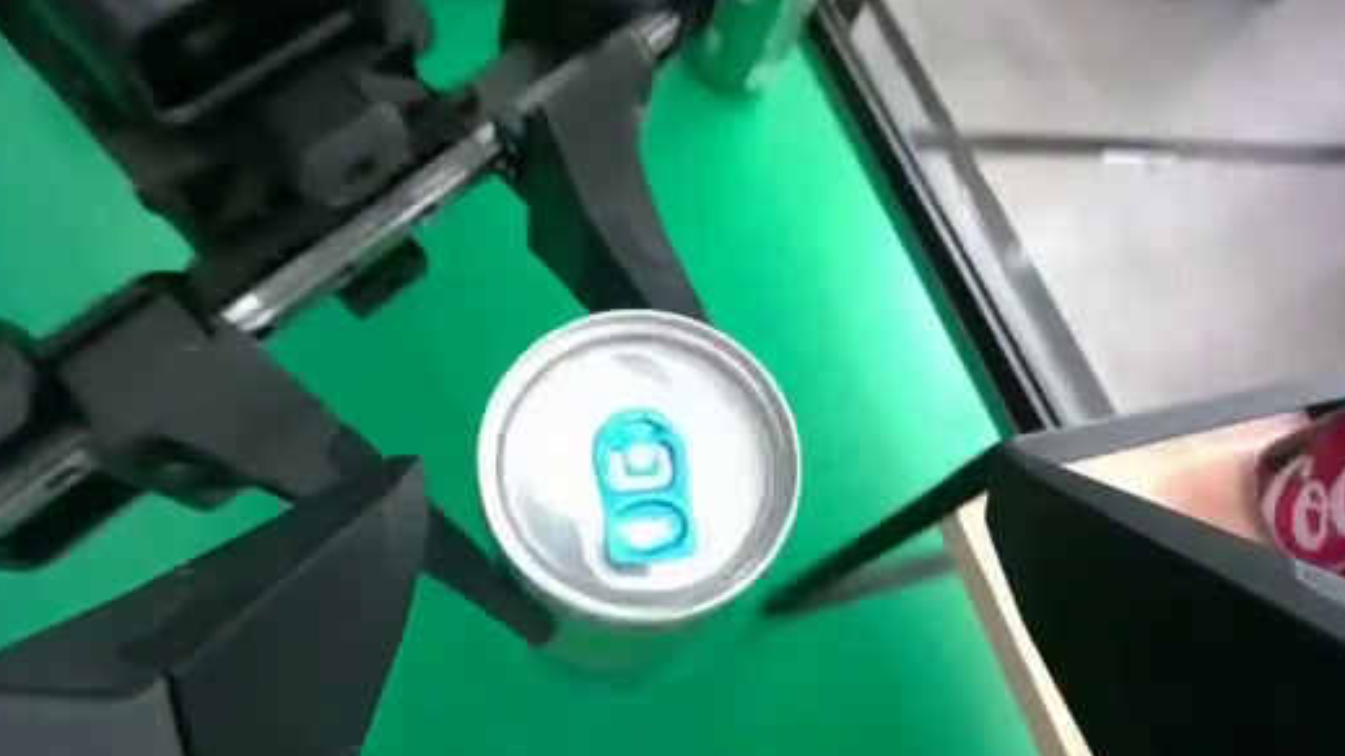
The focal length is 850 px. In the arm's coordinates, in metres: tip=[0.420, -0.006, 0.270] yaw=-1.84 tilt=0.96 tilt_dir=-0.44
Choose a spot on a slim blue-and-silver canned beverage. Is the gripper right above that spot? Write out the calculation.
Slim blue-and-silver canned beverage: at (637, 435)
Where the gripper would land: (680, 558)
Gap right in the picture ≈ -0.007 m
Gap up in the picture ≈ 0.020 m
Picture right, in the arm's axes = (cos(yaw), sin(yaw)) = (cos(-1.84), sin(-1.84)) = (-0.266, -0.964)
Picture up, in the arm's axes = (-sin(yaw), cos(yaw)) = (0.964, -0.266)
Move = gap right * picture right + gap up * picture up = -0.007 * (-0.266, -0.964) + 0.020 * (0.964, -0.266) = (0.021, 0.001) m
Target = tip + move = (0.420, -0.006) + (0.021, 0.001) = (0.441, -0.005) m
Length of the move = sqrt(0.021^2 + 0.001^2) = 0.021 m
Lined up (within 0.02 m)? 0.021 >= 0.02, so no
